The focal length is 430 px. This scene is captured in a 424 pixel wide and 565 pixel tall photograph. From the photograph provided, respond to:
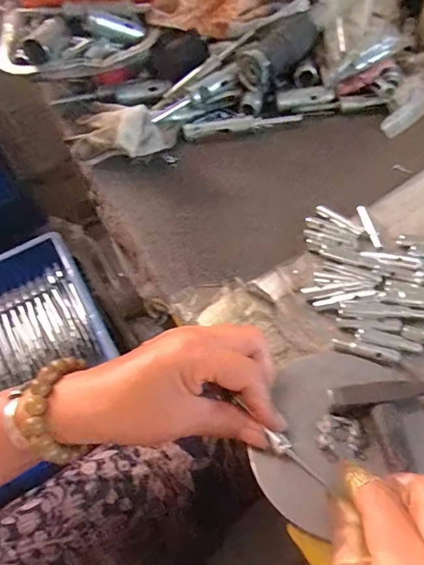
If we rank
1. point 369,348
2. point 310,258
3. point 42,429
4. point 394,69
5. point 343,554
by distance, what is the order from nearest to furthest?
point 343,554 → point 42,429 → point 369,348 → point 310,258 → point 394,69

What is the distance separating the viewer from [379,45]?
19.87 inches

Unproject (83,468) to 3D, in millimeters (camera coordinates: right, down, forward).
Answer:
(-126, 187, 444)

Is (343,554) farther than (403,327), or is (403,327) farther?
(403,327)

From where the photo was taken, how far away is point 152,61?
0.54 metres

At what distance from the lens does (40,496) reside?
17.82 inches

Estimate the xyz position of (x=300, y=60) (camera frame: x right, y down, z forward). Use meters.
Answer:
(0.108, -0.267, 0.518)

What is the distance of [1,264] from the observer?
69.2cm

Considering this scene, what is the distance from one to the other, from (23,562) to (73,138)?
0.42 m

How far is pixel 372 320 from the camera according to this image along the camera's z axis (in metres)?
0.34

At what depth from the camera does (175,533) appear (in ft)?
1.31

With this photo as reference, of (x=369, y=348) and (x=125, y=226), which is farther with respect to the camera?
(x=125, y=226)

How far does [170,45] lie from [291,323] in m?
0.38

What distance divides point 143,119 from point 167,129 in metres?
0.04

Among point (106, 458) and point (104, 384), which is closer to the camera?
point (104, 384)

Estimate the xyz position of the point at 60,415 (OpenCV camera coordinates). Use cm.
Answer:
(-9.1, 8.2, 27.3)

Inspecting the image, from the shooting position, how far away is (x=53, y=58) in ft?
1.69

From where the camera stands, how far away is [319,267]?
386 mm

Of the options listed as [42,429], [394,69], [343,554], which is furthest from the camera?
[394,69]

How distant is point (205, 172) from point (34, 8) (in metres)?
0.31

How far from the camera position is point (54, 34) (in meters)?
0.53

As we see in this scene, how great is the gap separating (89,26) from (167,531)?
0.54 metres

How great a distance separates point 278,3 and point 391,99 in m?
0.18
